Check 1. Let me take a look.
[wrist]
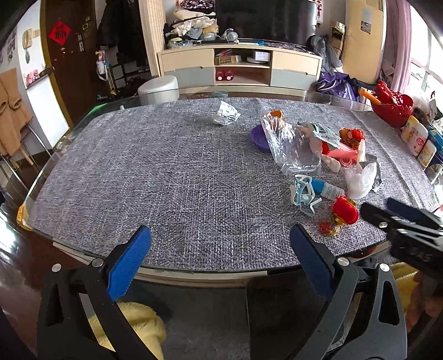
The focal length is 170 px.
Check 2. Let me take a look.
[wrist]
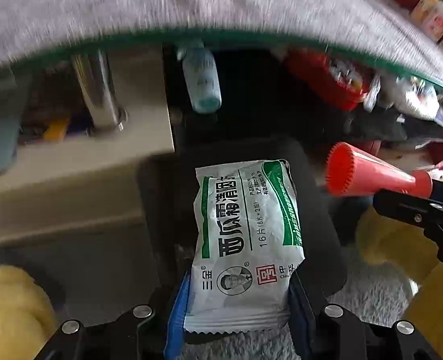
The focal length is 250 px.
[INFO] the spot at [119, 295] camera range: 38 centimeters
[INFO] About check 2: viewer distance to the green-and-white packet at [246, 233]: 12 centimeters
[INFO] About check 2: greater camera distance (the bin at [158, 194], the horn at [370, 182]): The bin
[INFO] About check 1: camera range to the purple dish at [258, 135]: 28 centimeters
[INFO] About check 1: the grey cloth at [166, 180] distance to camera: 23 centimeters
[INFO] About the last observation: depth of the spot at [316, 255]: 23 centimeters
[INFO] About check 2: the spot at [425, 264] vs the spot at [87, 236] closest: The spot at [425, 264]
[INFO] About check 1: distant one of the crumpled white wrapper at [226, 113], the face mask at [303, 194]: The crumpled white wrapper
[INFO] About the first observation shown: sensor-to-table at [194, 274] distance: 15 centimeters
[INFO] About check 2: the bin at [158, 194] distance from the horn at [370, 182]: 19 centimeters
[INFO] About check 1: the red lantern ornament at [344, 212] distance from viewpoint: 16 centimeters
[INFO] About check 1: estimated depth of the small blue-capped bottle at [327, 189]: 19 centimeters
